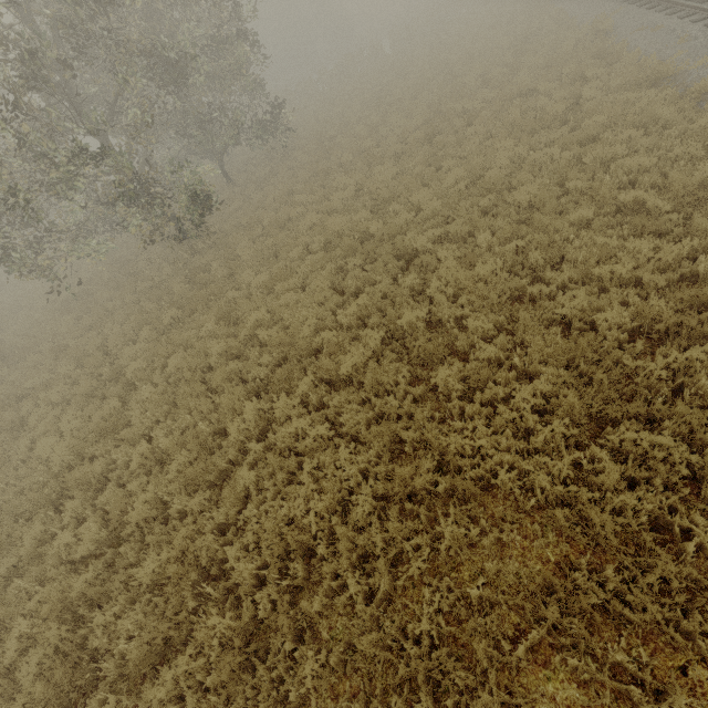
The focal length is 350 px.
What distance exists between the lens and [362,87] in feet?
90.8

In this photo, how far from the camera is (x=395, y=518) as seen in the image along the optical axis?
5.01 meters

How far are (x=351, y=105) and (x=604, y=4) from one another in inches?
561

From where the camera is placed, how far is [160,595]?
229 inches

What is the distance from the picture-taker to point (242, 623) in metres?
4.80

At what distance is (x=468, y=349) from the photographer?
6922mm

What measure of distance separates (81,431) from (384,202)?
444 inches

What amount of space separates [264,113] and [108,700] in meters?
23.2

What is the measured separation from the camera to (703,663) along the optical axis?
11.1 feet

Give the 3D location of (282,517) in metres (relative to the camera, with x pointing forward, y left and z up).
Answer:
(5.61, 1.13, -2.58)

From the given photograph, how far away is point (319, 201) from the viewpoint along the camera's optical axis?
14492mm

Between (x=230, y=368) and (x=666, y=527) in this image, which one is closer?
(x=666, y=527)

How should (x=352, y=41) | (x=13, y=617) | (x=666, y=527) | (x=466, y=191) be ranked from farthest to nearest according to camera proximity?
(x=352, y=41)
(x=466, y=191)
(x=13, y=617)
(x=666, y=527)

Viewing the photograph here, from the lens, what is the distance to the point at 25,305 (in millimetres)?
19422

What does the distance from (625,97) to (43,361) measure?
2126cm

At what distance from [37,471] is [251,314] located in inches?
251

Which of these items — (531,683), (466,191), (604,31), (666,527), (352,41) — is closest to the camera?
(531,683)

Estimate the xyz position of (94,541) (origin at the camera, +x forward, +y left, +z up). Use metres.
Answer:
(6.71, 4.91, -3.55)

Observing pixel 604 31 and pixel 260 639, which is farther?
pixel 604 31

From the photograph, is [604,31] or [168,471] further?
[604,31]

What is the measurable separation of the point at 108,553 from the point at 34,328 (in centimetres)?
1388

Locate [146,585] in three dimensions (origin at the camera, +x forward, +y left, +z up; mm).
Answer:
(5695, 3337, -3729)
